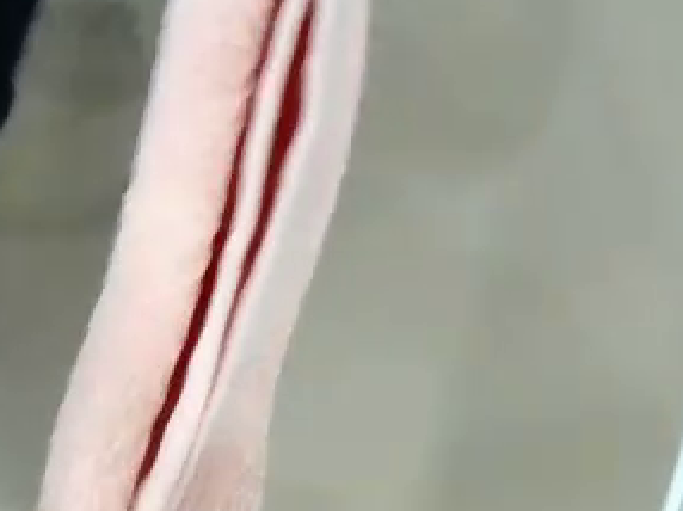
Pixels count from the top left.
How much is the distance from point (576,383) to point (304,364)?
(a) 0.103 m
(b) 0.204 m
(b) 0.204 m
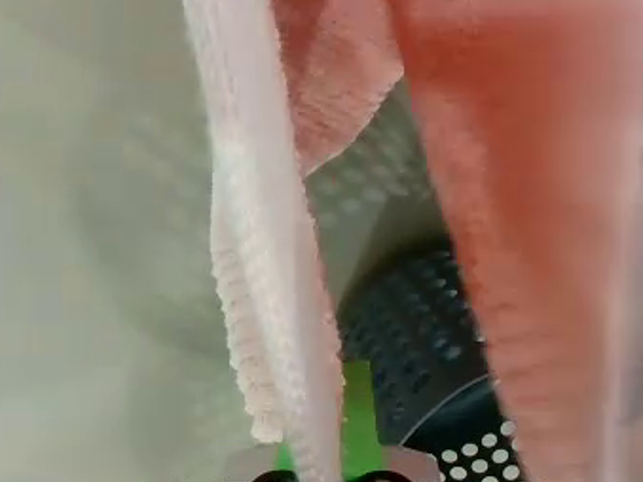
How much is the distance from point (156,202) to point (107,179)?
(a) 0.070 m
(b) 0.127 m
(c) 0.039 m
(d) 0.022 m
(c) 0.039 m
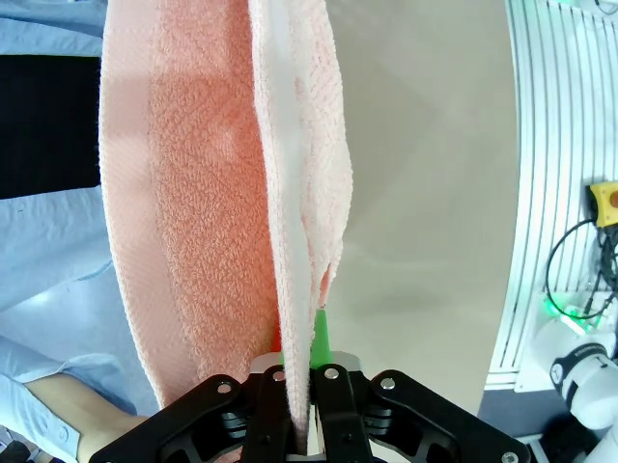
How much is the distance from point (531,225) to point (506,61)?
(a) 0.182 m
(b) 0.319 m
(b) 0.319 m
